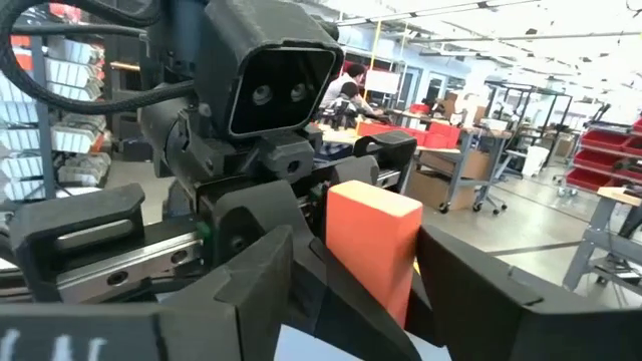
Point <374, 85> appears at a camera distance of 4.35 meters.
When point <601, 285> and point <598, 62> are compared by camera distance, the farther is point <598, 62>.
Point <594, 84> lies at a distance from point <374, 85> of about 3.40 meters.
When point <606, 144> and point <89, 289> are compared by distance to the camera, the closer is point <89, 289>.
